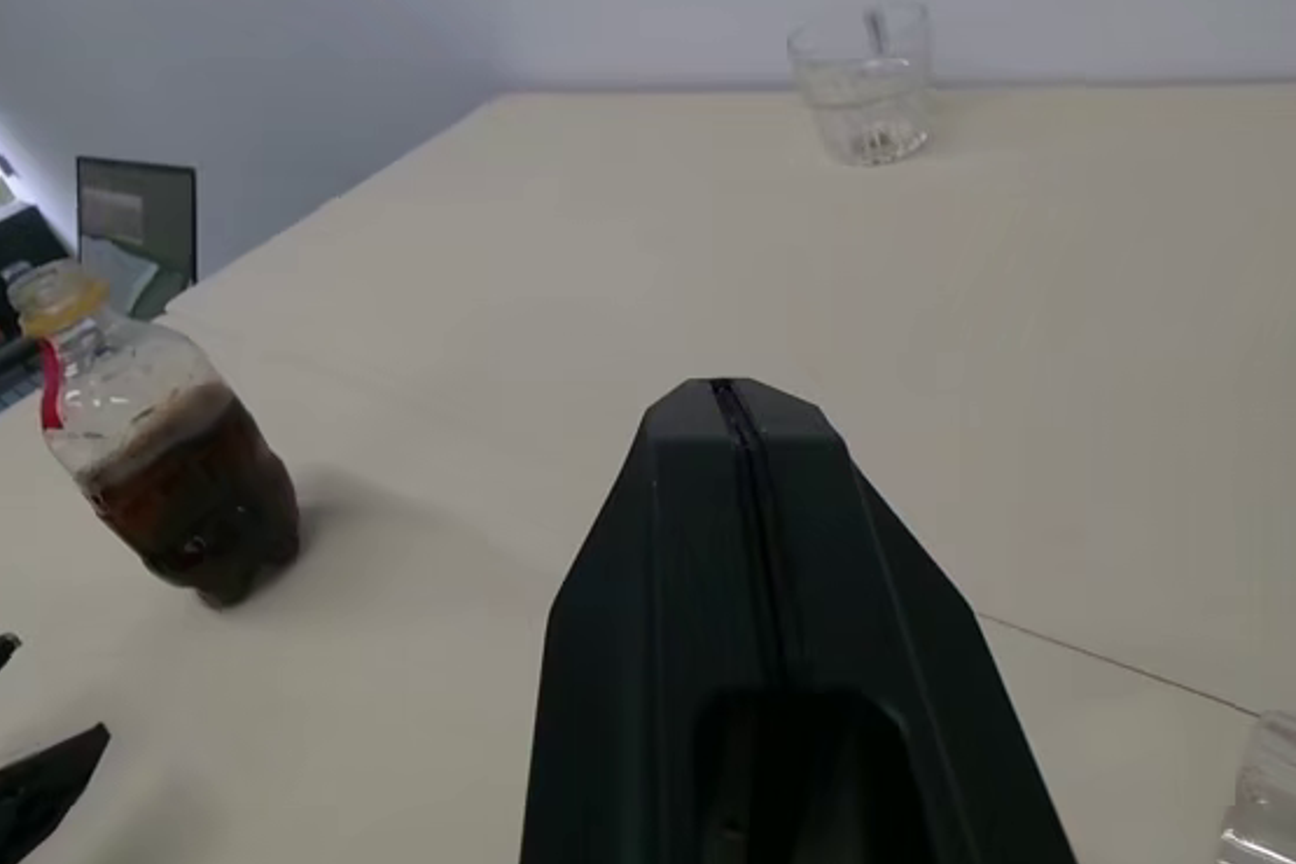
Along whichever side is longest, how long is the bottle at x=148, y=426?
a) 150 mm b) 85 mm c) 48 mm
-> a) 150 mm
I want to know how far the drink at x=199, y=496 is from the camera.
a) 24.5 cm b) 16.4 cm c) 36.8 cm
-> c) 36.8 cm
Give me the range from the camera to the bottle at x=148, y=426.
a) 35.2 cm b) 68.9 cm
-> a) 35.2 cm
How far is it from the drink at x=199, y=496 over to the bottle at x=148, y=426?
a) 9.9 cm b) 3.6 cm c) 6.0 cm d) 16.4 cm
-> b) 3.6 cm
